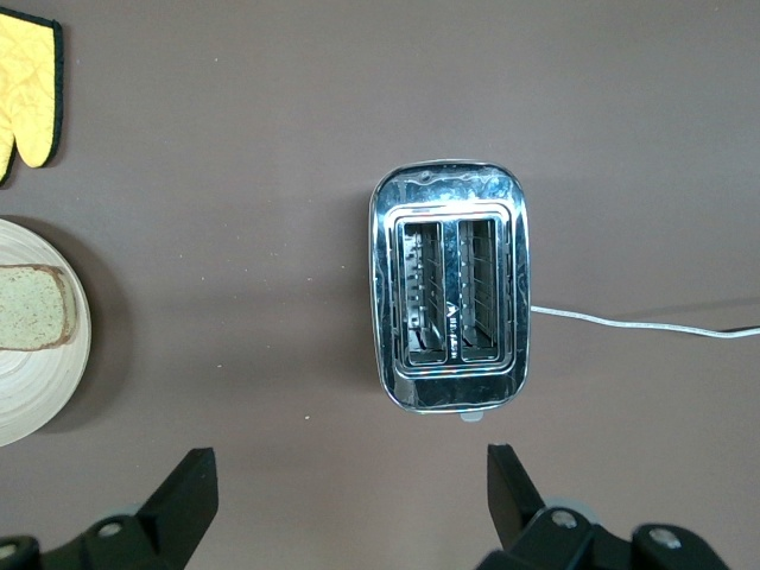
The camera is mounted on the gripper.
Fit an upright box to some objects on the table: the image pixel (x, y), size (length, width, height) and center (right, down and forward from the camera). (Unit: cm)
1. silver toaster: [449, 239]; [24.3, 15.0, 18.2]; [6.9, -0.5, 53.5] cm

